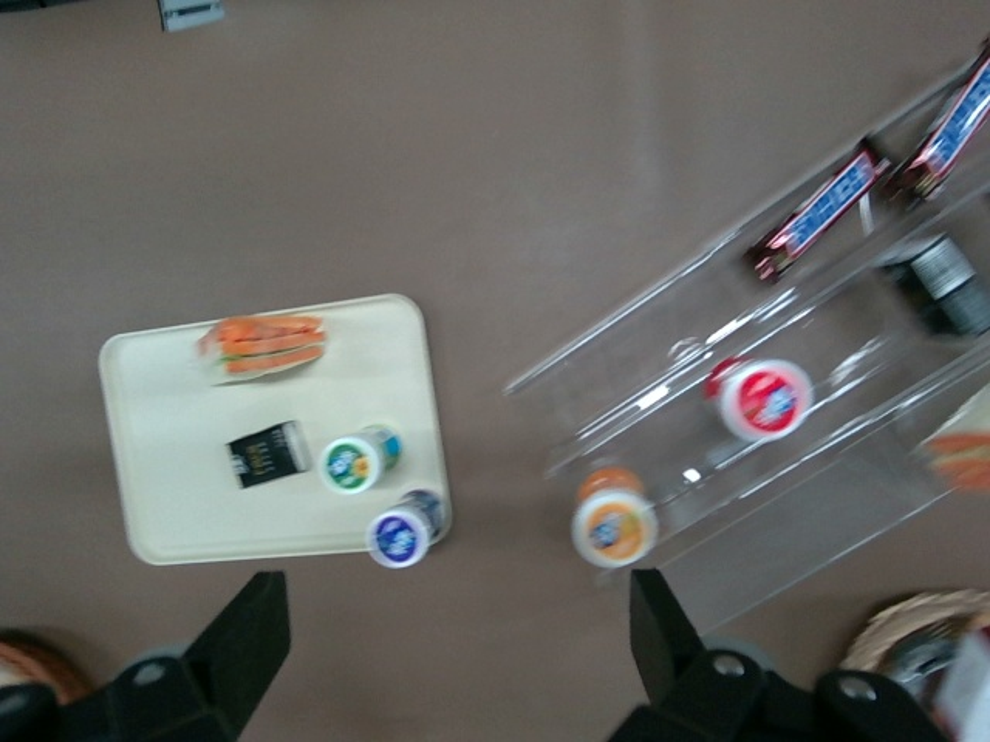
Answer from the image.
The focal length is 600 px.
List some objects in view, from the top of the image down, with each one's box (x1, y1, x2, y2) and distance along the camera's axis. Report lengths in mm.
chocolate bar: [888, 39, 990, 203]; 495 mm
clear plastic tray: [506, 77, 990, 629]; 584 mm
chocolate bar: [746, 139, 889, 283]; 520 mm
white tray: [99, 295, 450, 564]; 672 mm
packaged sandwich: [196, 315, 326, 383]; 555 mm
chocolate bar: [227, 422, 308, 488]; 620 mm
white bottle orange label: [572, 467, 657, 567]; 432 mm

